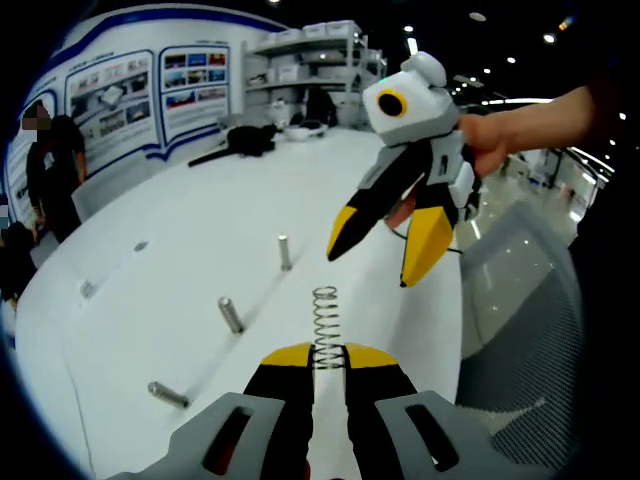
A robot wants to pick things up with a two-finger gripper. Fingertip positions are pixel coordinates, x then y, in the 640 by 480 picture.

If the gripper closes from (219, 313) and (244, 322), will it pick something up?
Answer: Yes

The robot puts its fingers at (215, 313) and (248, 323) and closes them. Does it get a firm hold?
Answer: Yes

